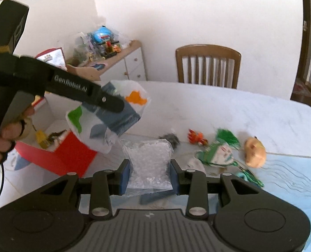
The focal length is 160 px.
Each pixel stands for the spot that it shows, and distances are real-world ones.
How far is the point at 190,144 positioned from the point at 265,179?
0.195m

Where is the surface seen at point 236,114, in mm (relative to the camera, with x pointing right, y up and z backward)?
(237, 33, -445)

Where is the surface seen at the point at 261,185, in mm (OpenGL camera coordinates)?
(211, -119, -264)

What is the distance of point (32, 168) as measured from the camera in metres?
0.368

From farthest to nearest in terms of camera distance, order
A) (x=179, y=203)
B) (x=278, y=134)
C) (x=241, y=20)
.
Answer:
(x=241, y=20)
(x=278, y=134)
(x=179, y=203)

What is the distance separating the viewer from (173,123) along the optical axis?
17.65 inches

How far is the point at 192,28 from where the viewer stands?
100.4 centimetres

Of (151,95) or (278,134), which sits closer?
(278,134)

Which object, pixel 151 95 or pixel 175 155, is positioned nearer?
pixel 175 155

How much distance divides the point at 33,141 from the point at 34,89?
439 millimetres

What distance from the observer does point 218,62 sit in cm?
101.2

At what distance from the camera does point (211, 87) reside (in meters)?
0.571

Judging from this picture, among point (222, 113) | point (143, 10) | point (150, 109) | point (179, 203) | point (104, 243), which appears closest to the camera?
point (104, 243)

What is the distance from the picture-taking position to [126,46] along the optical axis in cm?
112.0

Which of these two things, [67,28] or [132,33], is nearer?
[67,28]

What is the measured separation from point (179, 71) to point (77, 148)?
96.0cm

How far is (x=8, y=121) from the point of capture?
123mm

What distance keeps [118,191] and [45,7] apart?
111.8 cm

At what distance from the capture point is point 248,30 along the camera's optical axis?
0.868 m

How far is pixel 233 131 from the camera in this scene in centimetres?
39.6

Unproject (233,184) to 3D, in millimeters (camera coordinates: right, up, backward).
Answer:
(43, -32, -81)

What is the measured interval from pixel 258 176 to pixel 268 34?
3.541 ft

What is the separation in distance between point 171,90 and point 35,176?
0.524 meters
